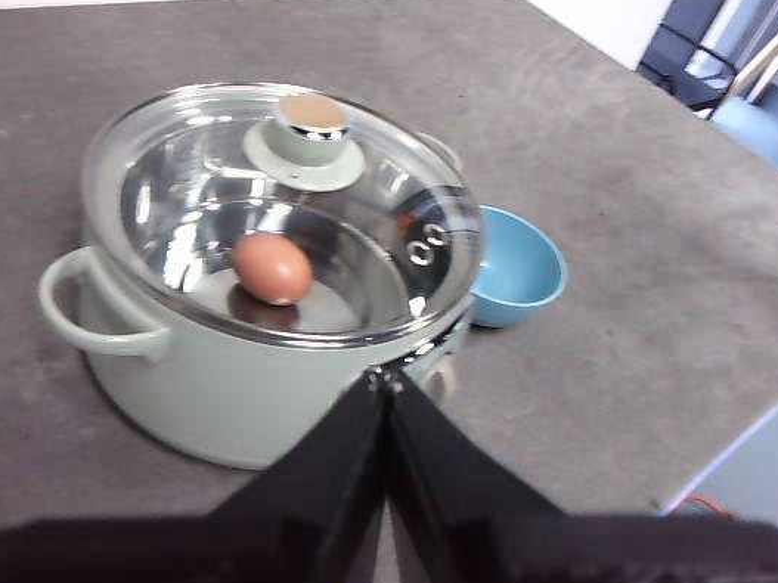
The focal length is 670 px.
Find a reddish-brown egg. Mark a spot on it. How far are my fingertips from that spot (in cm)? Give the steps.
Where the fingertips would meet: pixel (384, 387), depth ~ 13.3 cm
Reddish-brown egg: pixel (270, 269), depth ~ 42.8 cm
Ahead = object depth - fingertip depth = 42.8 - 13.3 = 29.5 cm
Right of the fingertips ~ -7.3 cm
Down from the fingertips ~ -1.6 cm
Straight-line distance = sqrt(ahead**2 + right**2 + down**2) = sqrt(29.5**2 + (-7.3)**2 + (-1.6)**2) = 30.4 cm
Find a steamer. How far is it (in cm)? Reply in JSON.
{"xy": [225, 368], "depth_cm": 33.0}
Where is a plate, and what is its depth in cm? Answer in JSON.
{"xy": [515, 269], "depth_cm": 58.1}
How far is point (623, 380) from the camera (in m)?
0.552
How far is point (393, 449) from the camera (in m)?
0.107
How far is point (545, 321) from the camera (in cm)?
58.0
